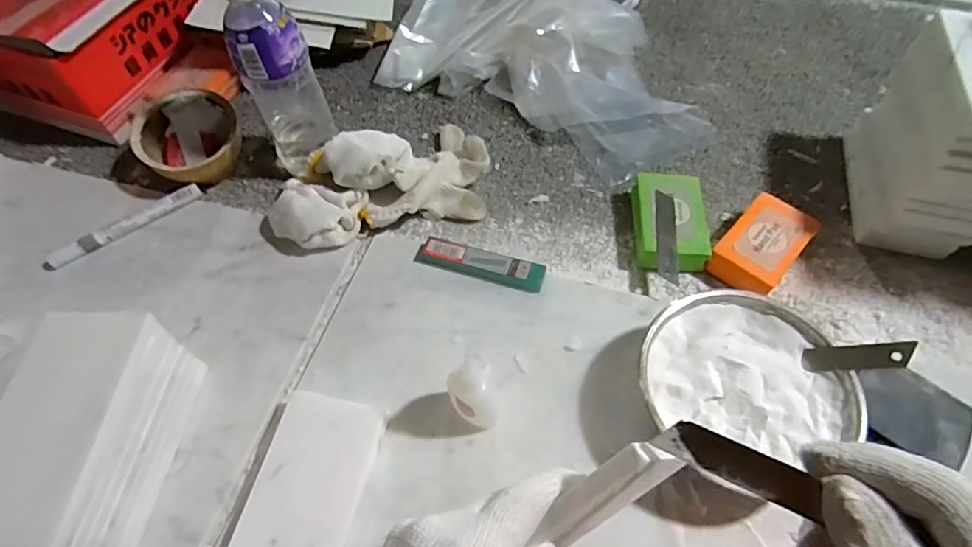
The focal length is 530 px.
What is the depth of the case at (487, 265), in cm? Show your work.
Endpoints: (419, 248), (543, 281)
Actual size ≈ 11.6 cm
Size in pixels = √((543 - 419)² + (281 - 248)²) = 128 px
Distance = focal length · actual size / size in pixels = 530 · 11.6 / 128 = 48.0 cm
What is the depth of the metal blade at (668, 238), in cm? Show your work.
Endpoints: (663, 192), (668, 281)
Actual size ≈ 8.0 cm
Size in pixels = √((668 - 663)² + (281 - 192)²) = 89 px
Distance = focal length · actual size / size in pixels = 530 · 8.0 / 89 = 47.6 cm
